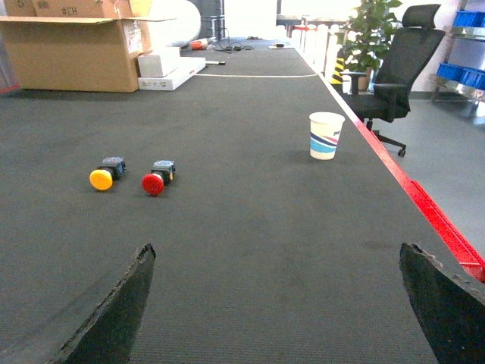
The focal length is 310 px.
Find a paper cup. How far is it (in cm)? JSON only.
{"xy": [326, 124], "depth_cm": 64.3}
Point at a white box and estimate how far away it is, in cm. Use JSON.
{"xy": [191, 64], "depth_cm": 145.5}
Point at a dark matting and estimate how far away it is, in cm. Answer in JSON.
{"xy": [276, 242], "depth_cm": 44.1}
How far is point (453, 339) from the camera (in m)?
0.079
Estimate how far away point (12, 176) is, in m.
0.606
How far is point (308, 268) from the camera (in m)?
0.396
